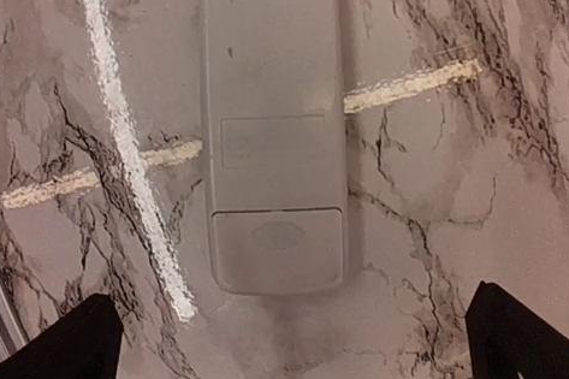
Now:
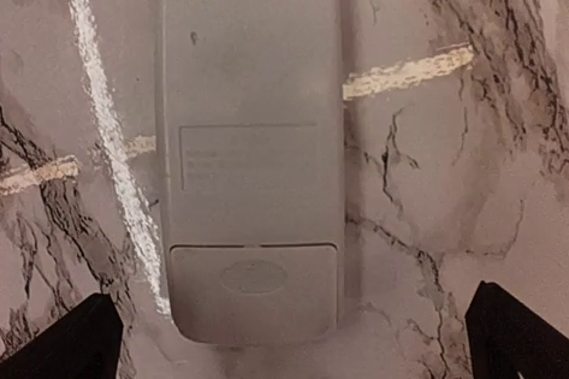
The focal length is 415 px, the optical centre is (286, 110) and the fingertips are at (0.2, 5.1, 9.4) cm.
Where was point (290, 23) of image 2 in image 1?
[302, 41]
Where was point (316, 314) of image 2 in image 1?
[328, 266]
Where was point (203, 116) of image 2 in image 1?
[239, 111]
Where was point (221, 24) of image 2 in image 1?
[251, 42]
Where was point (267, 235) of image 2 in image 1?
[288, 201]
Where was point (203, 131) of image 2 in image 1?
[239, 122]
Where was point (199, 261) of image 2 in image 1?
[235, 224]
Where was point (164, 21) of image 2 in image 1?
[206, 39]
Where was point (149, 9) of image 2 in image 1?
[191, 29]
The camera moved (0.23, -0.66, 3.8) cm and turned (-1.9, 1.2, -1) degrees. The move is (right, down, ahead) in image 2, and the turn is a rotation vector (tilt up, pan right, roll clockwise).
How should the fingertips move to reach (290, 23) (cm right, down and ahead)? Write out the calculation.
Match in image 1: (302, 41)
Lens distortion: small
Corrected for the turn = (302, 41) rotated by (1.9, -1.2, 1) degrees = (295, 27)
Shift in x = 295 - 290 = 5 px, too small to triangulate
Depth: about 11.3 cm
Right of the camera = (x - centre x) * depth / focal length = (290 - 286) * 11.3 / 415 = 0.1 cm
Down from the camera = (y - centre y) * depth / focal length = (23 - 110) * 11.3 / 415 = -2.4 cm
Offset = (right, down, depth) - fingertips = (0.1, -2.4, 11.3) - (0.2, 5.1, 9.4) = (-0.1, -7.5, 1.9) cm
Is that point where the fingertips would close? no
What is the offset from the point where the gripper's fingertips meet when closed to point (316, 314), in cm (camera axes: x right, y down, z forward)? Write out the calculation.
Match in image 1: (328, 266)
Lens distortion: too large to triangulate
Depth: about 11.4 cm
Right of the camera: about 0.9 cm
Down from the camera: about 6.1 cm
Offset = (right, down, depth) - fingertips = (0.9, 6.1, 11.4) - (0.2, 5.1, 9.4) = (0.7, 1.0, 2.0) cm
Is that point where the fingertips would close? maybe
